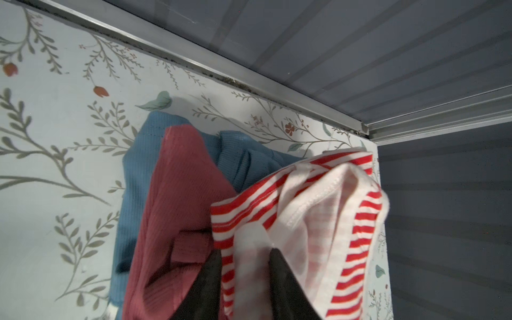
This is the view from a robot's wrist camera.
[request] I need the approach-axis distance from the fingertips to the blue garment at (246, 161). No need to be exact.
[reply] 8cm
